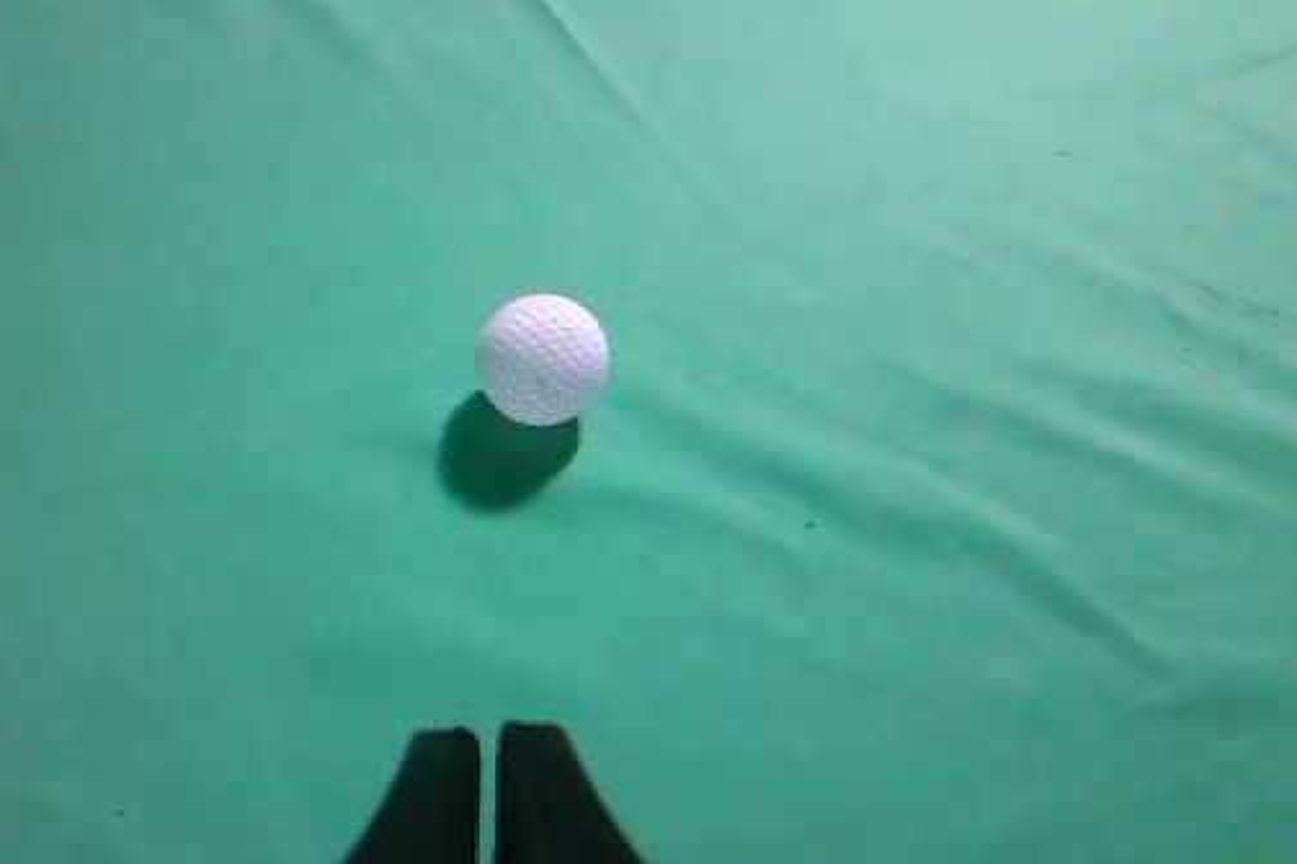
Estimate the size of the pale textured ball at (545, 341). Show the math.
Physical size ≈ 3.8 cm
Edge pixels: (545, 295), (545, 424)
Apparent size = 424 - 295 = 129 px
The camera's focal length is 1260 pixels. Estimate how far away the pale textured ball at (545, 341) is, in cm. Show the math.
Depth = focal length · physical size / apparent size = 1260 · 3.8 / 129 = 37.1 cm
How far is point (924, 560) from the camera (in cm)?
37.3
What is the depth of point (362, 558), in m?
0.365
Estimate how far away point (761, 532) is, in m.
0.376
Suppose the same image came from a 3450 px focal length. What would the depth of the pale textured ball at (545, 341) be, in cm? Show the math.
Depth = focal length · physical size / apparent size = 3450 · 3.8 / 129 = 101.6 cm
